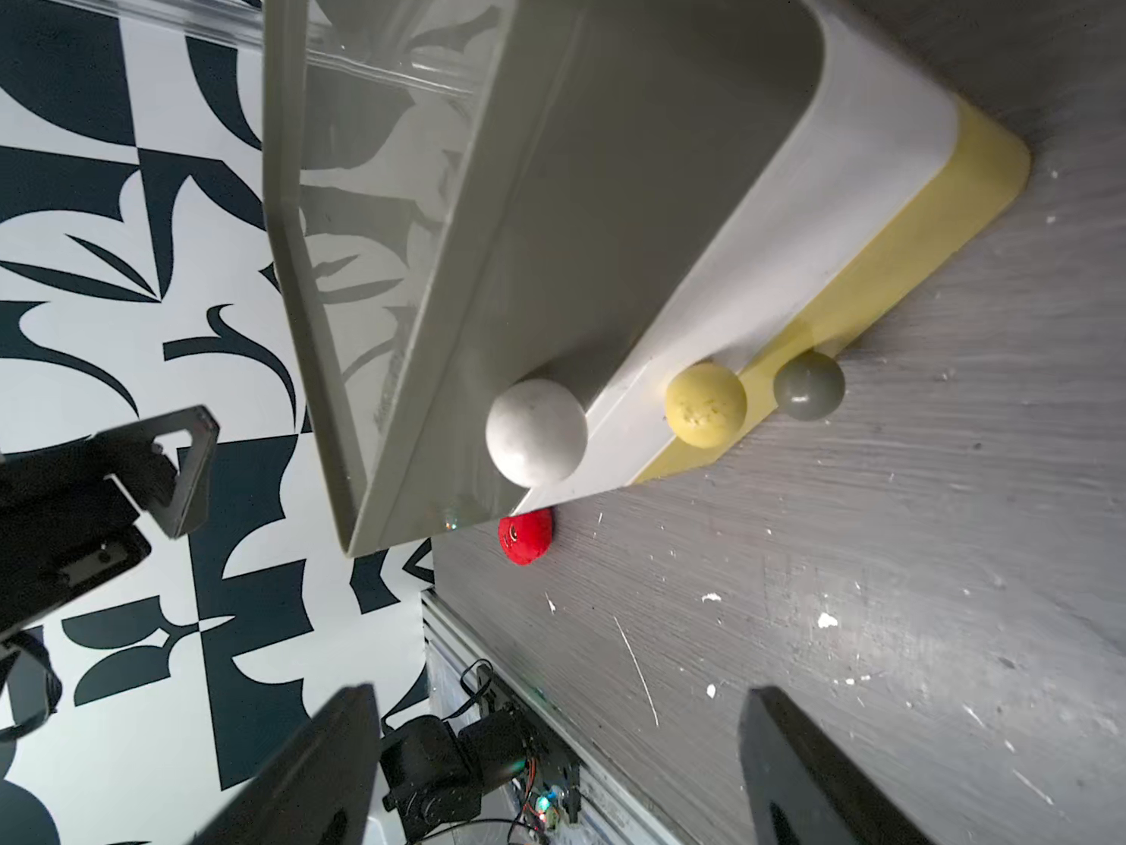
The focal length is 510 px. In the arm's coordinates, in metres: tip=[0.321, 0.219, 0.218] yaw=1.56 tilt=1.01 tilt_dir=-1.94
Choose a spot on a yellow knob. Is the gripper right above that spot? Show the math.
Yellow knob: at (702, 394)
Going straight down, the gripper lands at: (990, 508)
Gap right in the picture ≈ -0.050 m
Gap up in the picture ≈ 0.045 m
Picture right, in the arm's axes = (cos(yaw), sin(yaw)) = (cos(1.56), sin(1.56)) = (0.011, 1.000)
Picture up, in the arm's axes = (-sin(yaw), cos(yaw)) = (-1.000, 0.011)
Move = gap right × picture right + gap up × picture up = -0.050 × (0.011, 1.000) + 0.045 × (-1.000, 0.011) = (-0.046, -0.050) m
Target = tip + move = (0.321, 0.219) + (-0.046, -0.050) = (0.275, 0.169) m
Length of the move = √((-0.046)² + (-0.050)²) = 0.068 m
Lined up (within 0.02 m)? 0.068 ≥ 0.02, so no
